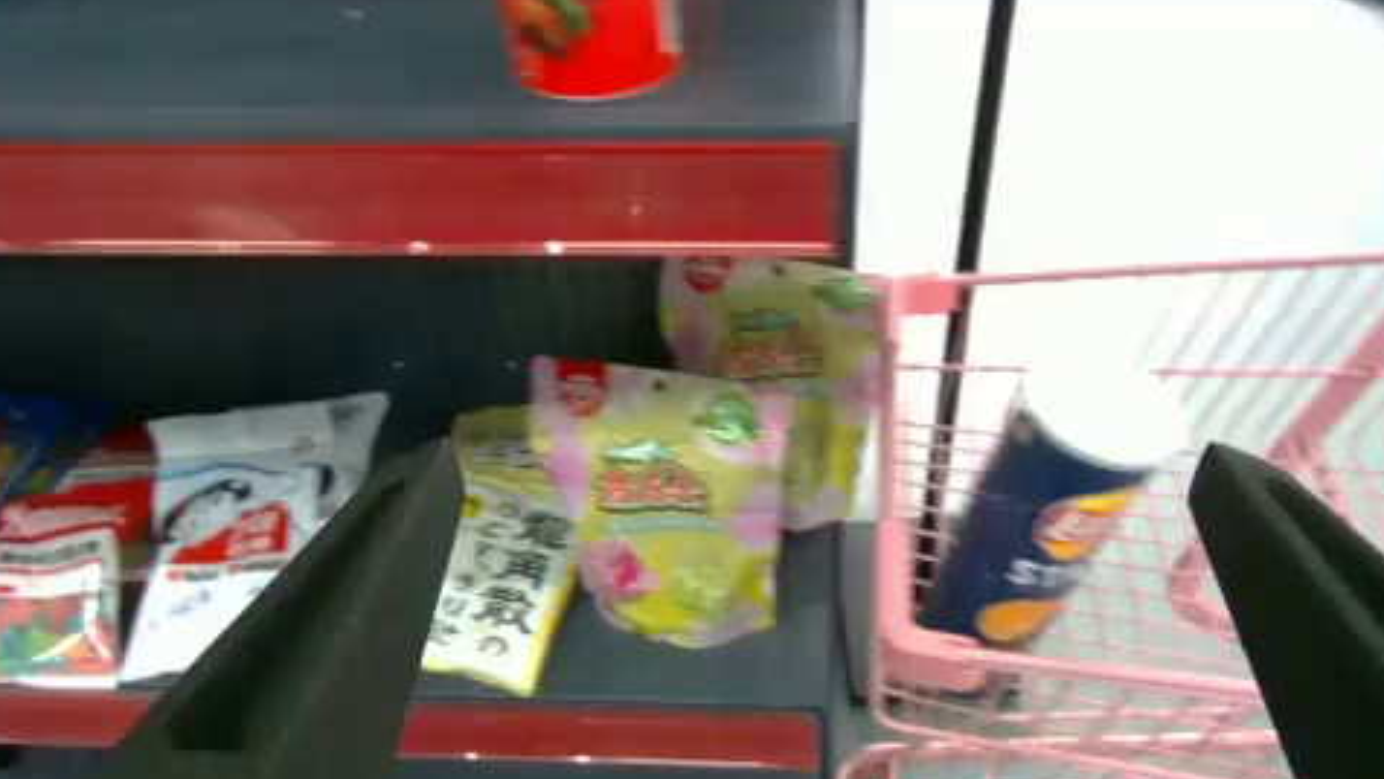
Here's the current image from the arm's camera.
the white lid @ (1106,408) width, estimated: 2.7 inches
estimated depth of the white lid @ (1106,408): 16.2 inches
